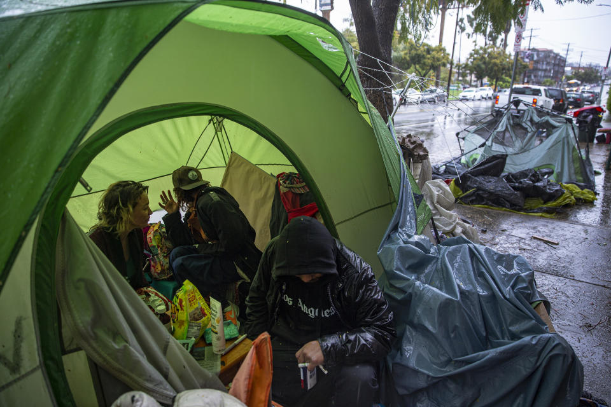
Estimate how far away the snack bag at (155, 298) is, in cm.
221.7
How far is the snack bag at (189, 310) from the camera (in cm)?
212.5
